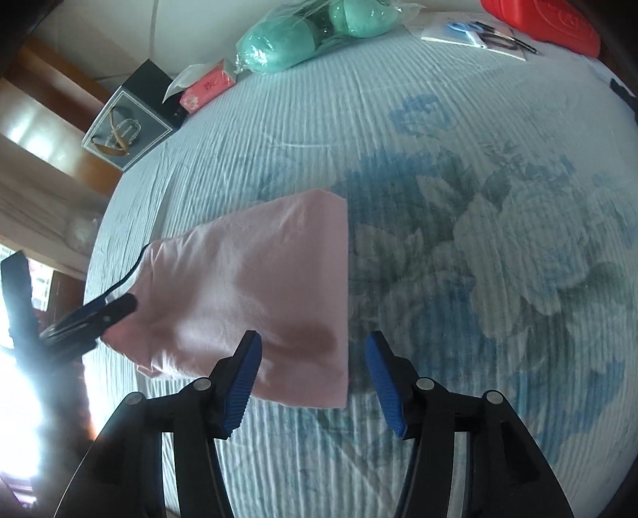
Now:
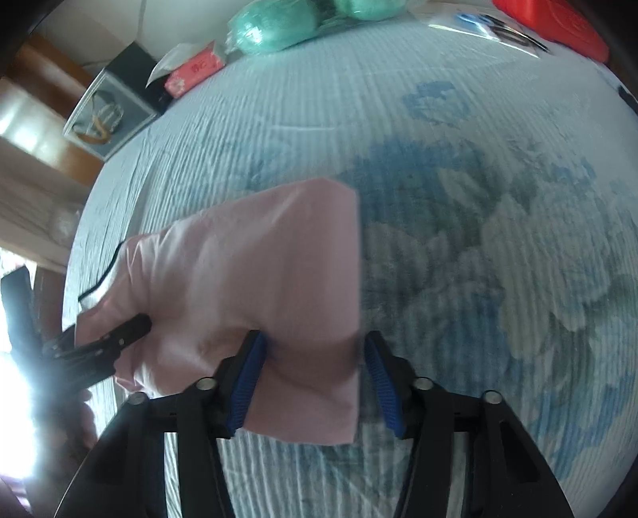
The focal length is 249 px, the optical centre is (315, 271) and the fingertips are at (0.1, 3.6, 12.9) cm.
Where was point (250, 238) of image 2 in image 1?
[260, 237]
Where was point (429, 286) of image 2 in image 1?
[407, 275]
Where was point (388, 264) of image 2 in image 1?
[372, 258]
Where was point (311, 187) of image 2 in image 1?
[310, 198]
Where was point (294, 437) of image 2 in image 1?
[292, 402]
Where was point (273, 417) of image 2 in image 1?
[276, 387]
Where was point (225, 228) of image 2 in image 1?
[239, 232]
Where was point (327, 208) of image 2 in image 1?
[320, 213]
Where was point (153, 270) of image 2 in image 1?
[175, 268]
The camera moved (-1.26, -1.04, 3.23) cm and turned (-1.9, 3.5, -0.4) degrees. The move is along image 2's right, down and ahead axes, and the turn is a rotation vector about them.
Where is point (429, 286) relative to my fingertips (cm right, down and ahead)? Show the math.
In image 1: (407, 275)
Lens distortion: too large to triangulate
Depth by eye ≈ 12.7 cm
Right of the camera ≈ 6.3 cm
Down from the camera ≈ 0.8 cm
Offset = (right, down, depth) - fingertips = (6.3, 0.8, 12.7) - (0.1, 3.6, 12.9) = (6.2, -2.8, -0.2) cm
Would the fingertips close on that exact spot? no
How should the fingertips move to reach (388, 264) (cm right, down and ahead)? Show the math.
In image 1: (372, 258)
Lens distortion: small
Corrected for the turn = (372, 258) rotated by (1.9, -3.5, 0.4) degrees = (356, 250)
Disparity in x = 356 - 388 = -32 px
Pixels from centre = 356 - 315 = 41 px
Depth = (focal length * move right - pixels from centre * move ahead) / disparity = (249 * (-1.26) - 41 * 3.23) / (-32) = (-313.74 - 132.43) / (-32) = -446.17 / (-32) = 13.9 cm
Right of the camera = (x - centre x) * depth / focal length = (388 - 315) * 13.9 / 249 = 4.1 cm
Down from the camera = (y - centre y) * depth / focal length = (264 - 271) * 13.9 / 249 = -0.4 cm
Offset = (right, down, depth) - fingertips = (4.1, -0.4, 13.9) - (0.1, 3.6, 12.9) = (4.0, -4.0, 1.0) cm
Would the fingertips close on that exact spot? no
